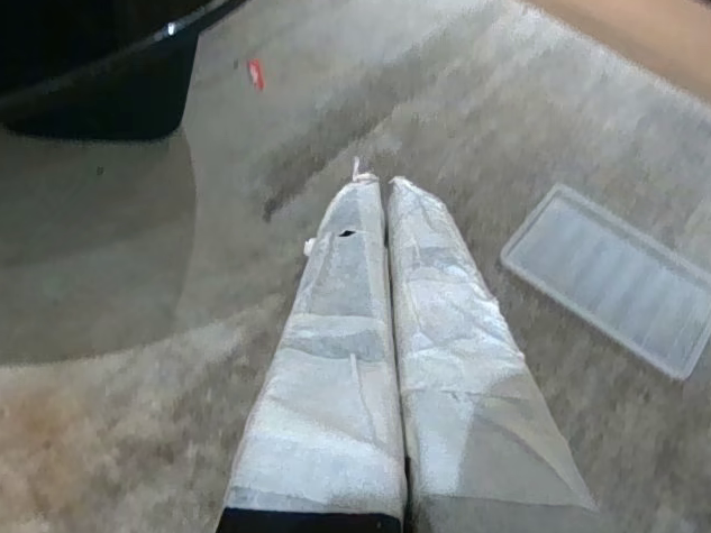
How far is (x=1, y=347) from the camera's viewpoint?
0.772 m

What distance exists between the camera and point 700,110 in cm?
122.8

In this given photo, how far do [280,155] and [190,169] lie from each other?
126mm

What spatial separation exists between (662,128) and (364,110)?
0.486 m

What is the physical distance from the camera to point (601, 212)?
1041 mm

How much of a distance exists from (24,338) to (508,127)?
746 millimetres

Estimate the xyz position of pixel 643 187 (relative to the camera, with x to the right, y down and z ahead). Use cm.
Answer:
(42.0, -11.6, 109.3)

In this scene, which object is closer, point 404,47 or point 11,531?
point 11,531

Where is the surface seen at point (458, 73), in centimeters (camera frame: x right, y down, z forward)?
(16.3, -31.2, 117.5)

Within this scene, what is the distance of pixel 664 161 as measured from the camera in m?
1.139

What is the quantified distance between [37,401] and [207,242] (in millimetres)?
273

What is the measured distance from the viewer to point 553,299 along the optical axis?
942 mm

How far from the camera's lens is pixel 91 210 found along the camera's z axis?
2.938 feet

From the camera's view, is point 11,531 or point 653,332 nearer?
point 11,531

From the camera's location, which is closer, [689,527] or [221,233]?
[689,527]

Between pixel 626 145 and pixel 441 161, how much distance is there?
1.021 feet

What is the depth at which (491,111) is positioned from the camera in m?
1.136

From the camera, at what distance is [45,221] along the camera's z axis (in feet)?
2.869

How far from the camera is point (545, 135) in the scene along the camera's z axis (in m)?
1.126

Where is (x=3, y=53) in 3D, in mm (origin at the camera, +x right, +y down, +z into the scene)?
(-218, -132, 431)

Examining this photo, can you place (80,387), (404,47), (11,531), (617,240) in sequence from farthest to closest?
(404,47) → (617,240) → (80,387) → (11,531)

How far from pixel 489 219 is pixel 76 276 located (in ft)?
1.773

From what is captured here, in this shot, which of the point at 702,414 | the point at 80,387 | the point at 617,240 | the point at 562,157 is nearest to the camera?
the point at 80,387
